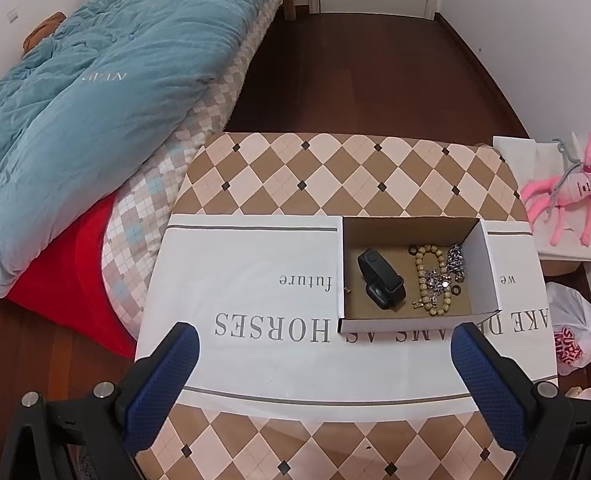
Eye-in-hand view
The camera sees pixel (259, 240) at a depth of 42.1 centimeters.
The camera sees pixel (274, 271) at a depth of 39.8 centimeters.
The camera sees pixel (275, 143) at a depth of 50.6 centimeters.
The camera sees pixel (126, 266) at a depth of 40.2 centimeters.
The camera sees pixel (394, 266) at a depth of 38.2 centimeters.
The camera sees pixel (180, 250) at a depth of 42.6 centimeters.
